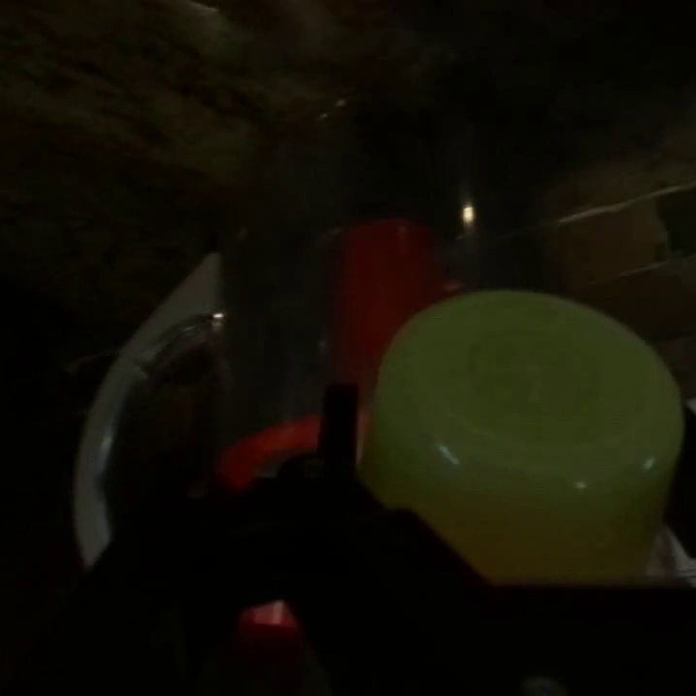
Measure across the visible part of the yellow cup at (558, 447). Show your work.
Physical span ≈ 5.3 cm
Opposite edges: (372, 399), (671, 477)
Span in pixels = √((671 - 372)² + (477 - 399)²) = 309 px
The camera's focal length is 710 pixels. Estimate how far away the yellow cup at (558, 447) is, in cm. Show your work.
Distance = focal length · physical span / span in pixels = 710 · 5.3 / 309 = 12.2 cm
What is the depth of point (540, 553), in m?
0.120
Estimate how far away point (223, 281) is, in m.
0.352
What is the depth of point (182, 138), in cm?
37.7
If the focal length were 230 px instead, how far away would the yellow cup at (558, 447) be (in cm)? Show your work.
Distance = focal length · physical span / span in pixels = 230 · 5.3 / 309 = 3.9 cm
